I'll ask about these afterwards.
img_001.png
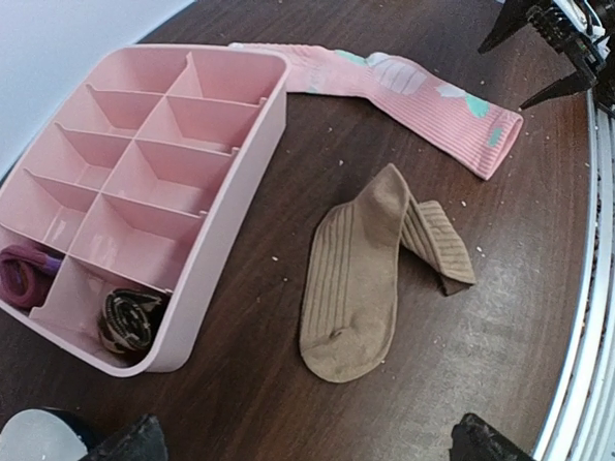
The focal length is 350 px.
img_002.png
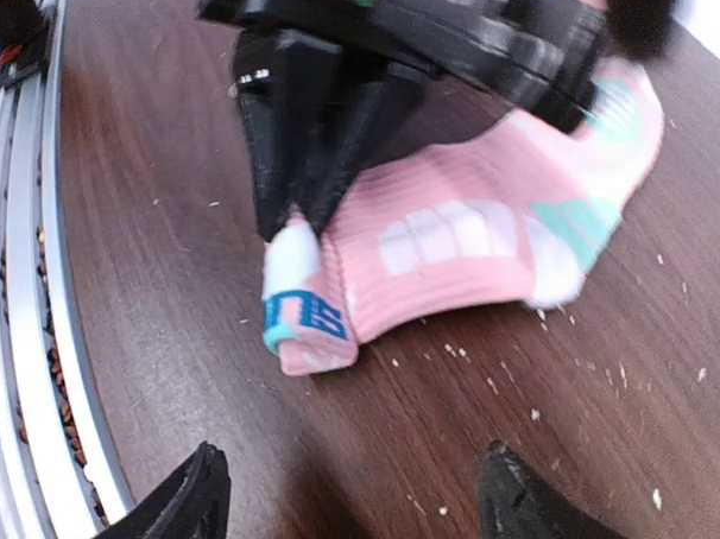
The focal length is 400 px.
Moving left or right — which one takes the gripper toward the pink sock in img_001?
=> Right.
